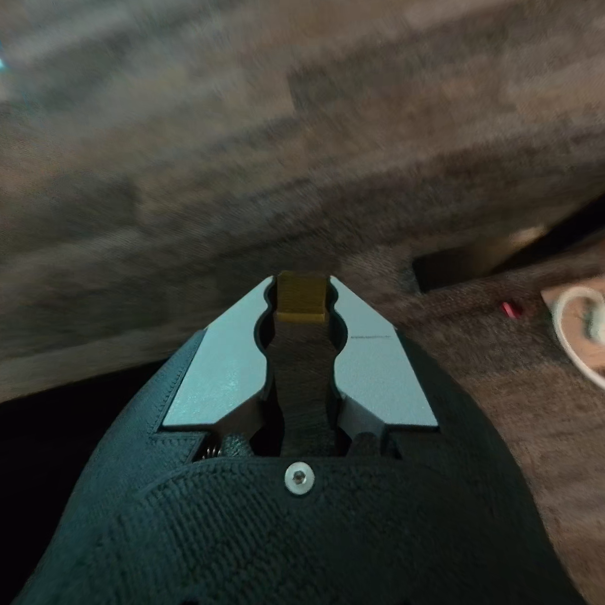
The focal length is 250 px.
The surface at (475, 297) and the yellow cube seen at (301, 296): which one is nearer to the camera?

the yellow cube seen at (301, 296)

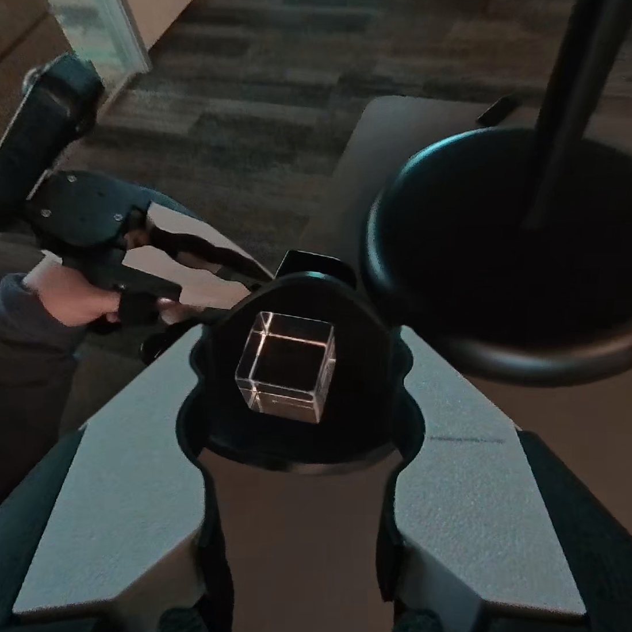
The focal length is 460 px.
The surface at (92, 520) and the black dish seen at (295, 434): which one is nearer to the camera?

the surface at (92, 520)

